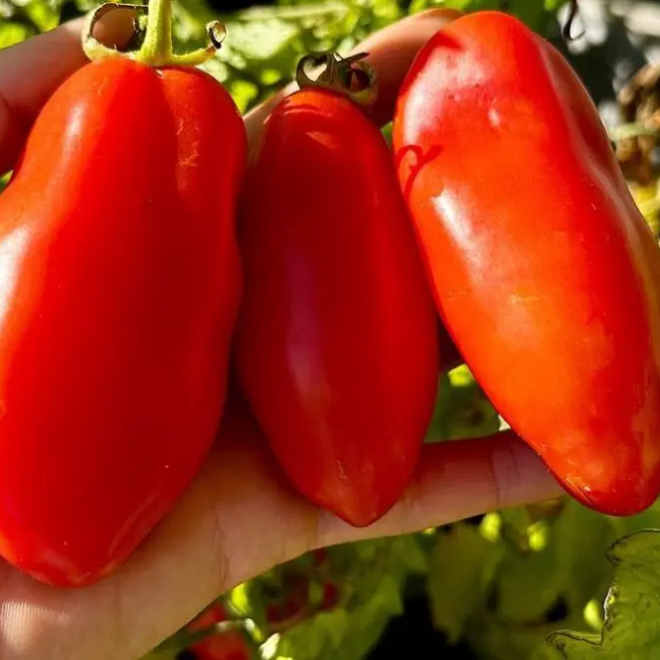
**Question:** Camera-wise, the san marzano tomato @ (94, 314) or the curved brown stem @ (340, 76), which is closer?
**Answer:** the san marzano tomato

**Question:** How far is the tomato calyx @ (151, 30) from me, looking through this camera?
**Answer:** ~31.3 cm

